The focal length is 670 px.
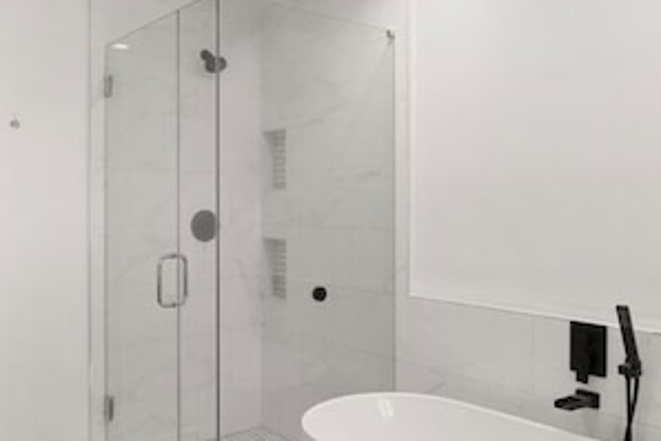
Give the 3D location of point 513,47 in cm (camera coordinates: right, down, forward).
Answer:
(71, -68, 263)

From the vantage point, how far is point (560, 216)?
2504mm

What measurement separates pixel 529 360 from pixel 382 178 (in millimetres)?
1034

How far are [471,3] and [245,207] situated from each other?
138 centimetres

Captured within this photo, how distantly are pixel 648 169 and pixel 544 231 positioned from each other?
1.45ft

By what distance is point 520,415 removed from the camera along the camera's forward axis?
259cm

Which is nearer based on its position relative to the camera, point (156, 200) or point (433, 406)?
point (433, 406)

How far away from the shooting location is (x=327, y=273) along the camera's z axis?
321 cm

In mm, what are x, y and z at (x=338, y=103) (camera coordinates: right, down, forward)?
(32, -565, 3208)

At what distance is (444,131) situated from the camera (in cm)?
289

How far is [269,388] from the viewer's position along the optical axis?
3.46 m

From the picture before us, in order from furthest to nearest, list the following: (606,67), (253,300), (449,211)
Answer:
(253,300)
(449,211)
(606,67)

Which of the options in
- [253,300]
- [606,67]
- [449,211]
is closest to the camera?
[606,67]

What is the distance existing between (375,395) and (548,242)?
2.89ft

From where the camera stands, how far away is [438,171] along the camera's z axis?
9.59 feet

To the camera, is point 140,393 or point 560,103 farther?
point 140,393

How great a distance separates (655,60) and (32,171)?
8.60ft

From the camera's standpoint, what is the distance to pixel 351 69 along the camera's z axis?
3.14 m

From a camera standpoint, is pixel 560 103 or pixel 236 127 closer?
pixel 560 103

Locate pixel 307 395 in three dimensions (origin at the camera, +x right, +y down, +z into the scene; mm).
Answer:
(-119, 846, 3289)

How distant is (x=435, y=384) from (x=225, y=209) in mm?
1200

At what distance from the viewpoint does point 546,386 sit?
2492 mm

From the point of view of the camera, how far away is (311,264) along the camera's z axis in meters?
3.28
